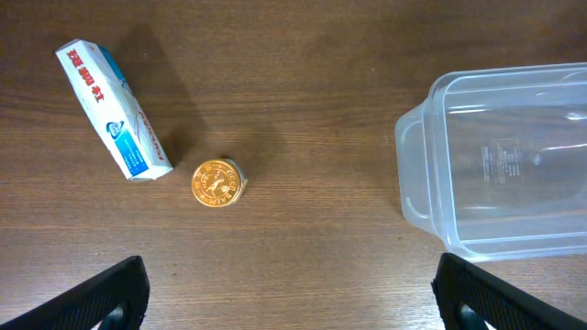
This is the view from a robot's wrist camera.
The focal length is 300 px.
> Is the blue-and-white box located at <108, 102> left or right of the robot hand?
left
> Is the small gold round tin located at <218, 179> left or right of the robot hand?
left
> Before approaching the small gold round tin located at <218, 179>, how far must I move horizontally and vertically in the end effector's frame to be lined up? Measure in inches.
left 2.4 / down 1.6
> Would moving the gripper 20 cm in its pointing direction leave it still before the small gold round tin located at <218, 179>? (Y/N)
N
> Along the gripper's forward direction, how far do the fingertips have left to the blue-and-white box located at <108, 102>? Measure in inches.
6.6
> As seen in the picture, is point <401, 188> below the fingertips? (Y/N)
N
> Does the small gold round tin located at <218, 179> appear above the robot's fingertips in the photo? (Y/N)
Y
